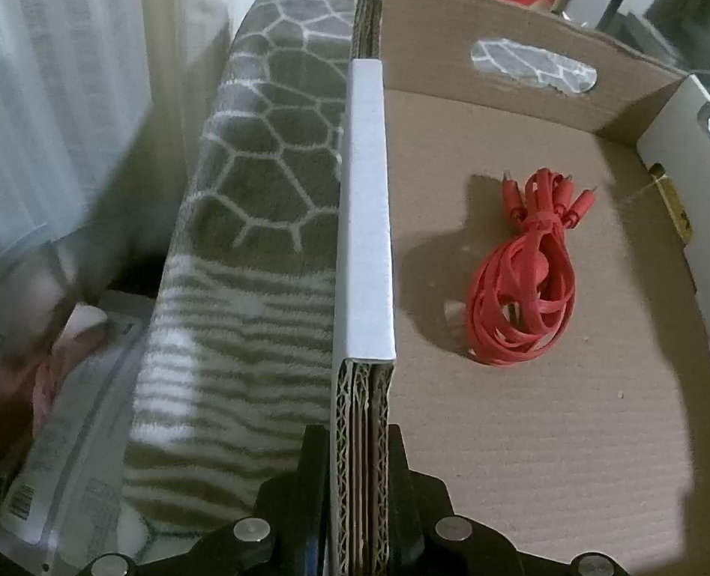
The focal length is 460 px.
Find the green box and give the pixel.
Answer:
I can't find the green box in this picture.
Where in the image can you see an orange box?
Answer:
No orange box in view, so I can't say.
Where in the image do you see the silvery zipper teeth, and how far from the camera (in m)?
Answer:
I can't tell, because I don't see any silvery zipper teeth.
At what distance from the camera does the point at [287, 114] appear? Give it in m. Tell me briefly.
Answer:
Maybe 0.203 m.
